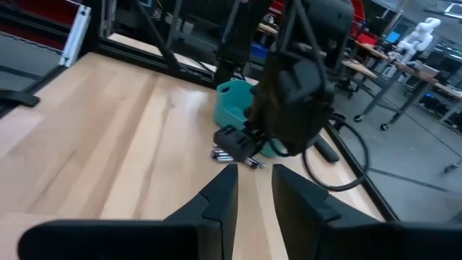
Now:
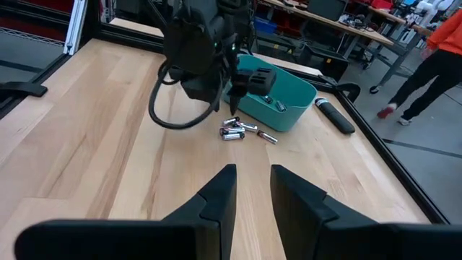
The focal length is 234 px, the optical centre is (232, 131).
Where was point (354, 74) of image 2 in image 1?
[339, 102]
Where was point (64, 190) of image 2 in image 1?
[49, 205]
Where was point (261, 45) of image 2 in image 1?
[253, 68]
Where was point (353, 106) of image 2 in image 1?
[338, 135]
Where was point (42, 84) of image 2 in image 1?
[35, 94]
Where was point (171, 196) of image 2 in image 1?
[158, 216]
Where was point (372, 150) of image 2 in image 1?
[355, 179]
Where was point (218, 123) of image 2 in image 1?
[209, 145]
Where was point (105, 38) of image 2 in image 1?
[102, 53]
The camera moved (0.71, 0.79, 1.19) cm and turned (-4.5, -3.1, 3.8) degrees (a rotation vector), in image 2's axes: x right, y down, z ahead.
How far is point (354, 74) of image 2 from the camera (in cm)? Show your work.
Same point in image 1: (339, 102)
Lens distortion: small
With the camera's turn undone = (339, 102) rotated by (4.5, 3.1, -3.8) degrees = (353, 74)
Shift in x = 353 - 354 = -1 px, too small to triangulate
Depth ~ 375.9 cm
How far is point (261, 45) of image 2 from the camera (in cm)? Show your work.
Same point in image 1: (253, 68)
Lens distortion: small
With the camera's turn undone = (253, 68) rotated by (4.5, 3.1, -3.8) degrees = (262, 46)
Shift in x = 262 - 261 = 1 px, too small to triangulate
Depth ~ 227.2 cm
